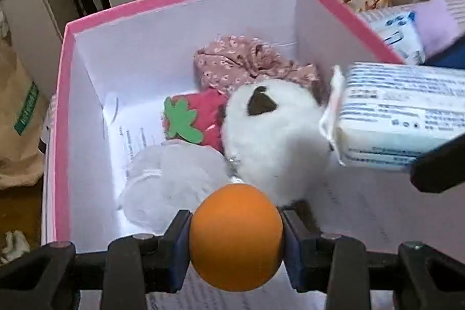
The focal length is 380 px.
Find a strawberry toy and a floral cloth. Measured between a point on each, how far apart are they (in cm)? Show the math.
Strawberry toy: at (190, 117), depth ≈ 28.6 cm
Floral cloth: at (247, 61), depth ≈ 30.4 cm
Offset in the image plane ≈ 6.4 cm
Depth offset = 30.4 − 28.6 = 1.8 cm
Straight-line distance = √(offset in the image plane² + depth offset²) = √(6.4² + 1.8²) = 6.6 cm
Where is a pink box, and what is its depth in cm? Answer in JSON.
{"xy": [177, 18], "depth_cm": 29.8}
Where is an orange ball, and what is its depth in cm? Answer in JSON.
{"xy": [237, 236], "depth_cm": 13.1}
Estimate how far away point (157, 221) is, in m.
0.23
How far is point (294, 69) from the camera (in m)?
0.32
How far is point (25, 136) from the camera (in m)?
0.89
